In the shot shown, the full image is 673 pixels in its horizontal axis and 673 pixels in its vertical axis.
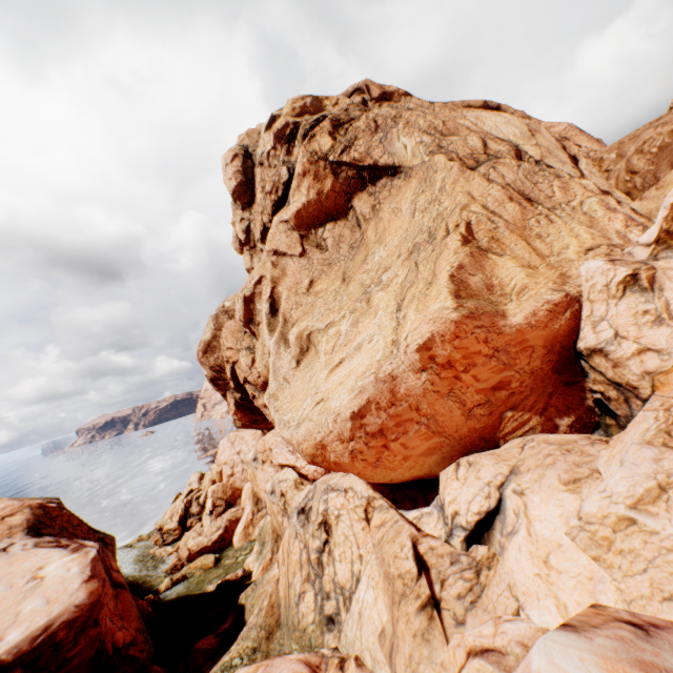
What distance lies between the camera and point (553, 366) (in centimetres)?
1180

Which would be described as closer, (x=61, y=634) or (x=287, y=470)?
(x=61, y=634)

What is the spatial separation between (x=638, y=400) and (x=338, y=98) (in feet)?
77.7

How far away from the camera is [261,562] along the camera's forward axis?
28016 mm

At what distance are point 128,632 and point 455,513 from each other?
1702 cm

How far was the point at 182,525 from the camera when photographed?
44406 millimetres

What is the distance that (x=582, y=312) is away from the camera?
1134cm

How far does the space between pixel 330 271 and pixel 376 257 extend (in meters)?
2.70

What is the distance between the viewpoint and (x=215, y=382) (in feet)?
118

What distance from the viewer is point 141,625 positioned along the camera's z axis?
17156 millimetres

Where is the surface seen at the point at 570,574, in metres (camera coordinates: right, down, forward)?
(4.74, 4.83, 6.82)

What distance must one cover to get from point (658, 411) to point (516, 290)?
522cm

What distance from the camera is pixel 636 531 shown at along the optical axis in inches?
233

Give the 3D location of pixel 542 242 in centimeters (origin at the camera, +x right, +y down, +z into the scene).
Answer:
(784, -359, 1283)

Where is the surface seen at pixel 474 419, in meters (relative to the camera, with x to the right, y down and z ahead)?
(4.80, 2.87, 11.69)

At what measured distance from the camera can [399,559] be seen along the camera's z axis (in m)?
10.2

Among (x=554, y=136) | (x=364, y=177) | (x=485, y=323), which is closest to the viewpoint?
(x=485, y=323)

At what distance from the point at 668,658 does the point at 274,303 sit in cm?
1582

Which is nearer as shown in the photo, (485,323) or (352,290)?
(485,323)

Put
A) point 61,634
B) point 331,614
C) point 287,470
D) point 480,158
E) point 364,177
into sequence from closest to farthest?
1. point 331,614
2. point 61,634
3. point 480,158
4. point 364,177
5. point 287,470

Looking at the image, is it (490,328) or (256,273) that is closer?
(490,328)

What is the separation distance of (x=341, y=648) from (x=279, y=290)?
1408cm

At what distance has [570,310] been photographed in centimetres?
1134
